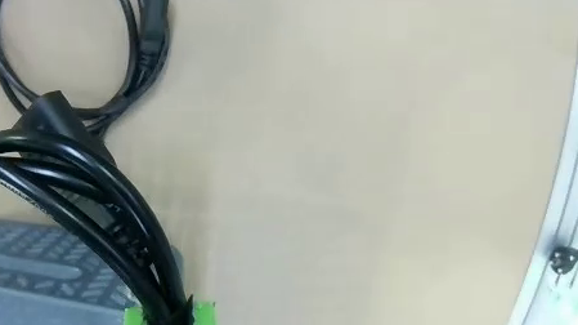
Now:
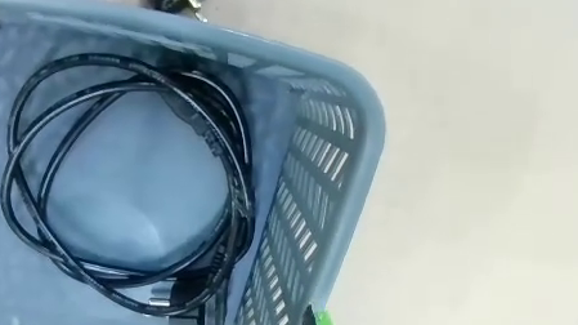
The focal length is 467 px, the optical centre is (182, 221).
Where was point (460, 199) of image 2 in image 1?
[322, 303]
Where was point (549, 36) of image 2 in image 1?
[391, 160]
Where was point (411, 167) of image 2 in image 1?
[274, 287]
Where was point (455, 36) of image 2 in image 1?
[294, 187]
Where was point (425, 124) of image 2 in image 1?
[279, 257]
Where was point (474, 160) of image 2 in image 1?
[328, 275]
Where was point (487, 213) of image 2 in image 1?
[350, 309]
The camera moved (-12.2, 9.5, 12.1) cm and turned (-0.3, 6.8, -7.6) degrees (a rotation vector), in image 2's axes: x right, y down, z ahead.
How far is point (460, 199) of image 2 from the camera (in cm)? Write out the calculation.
Match in image 1: (322, 303)
Lens distortion: too large to triangulate
Depth ≈ 27.3 cm
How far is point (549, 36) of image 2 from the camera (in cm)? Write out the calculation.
Match in image 1: (391, 160)
Lens distortion: too large to triangulate
Depth ≈ 22.6 cm
